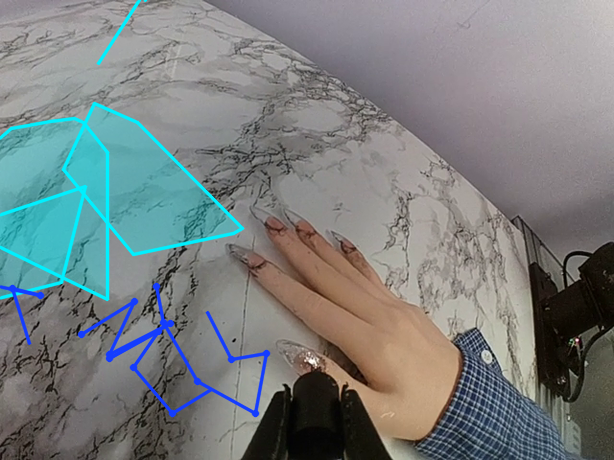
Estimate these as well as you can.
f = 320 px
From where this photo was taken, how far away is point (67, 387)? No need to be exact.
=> 0.10 metres
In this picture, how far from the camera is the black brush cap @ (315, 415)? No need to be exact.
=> 0.08 metres
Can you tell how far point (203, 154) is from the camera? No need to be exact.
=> 0.22 metres
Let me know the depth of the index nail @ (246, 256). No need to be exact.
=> 0.18 metres
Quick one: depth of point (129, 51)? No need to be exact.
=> 0.26 metres
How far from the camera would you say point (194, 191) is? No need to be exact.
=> 0.20 metres
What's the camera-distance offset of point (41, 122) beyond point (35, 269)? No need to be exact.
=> 0.04 metres
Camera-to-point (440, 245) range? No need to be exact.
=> 0.30 metres
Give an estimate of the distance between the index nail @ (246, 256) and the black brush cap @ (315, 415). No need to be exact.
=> 0.11 metres
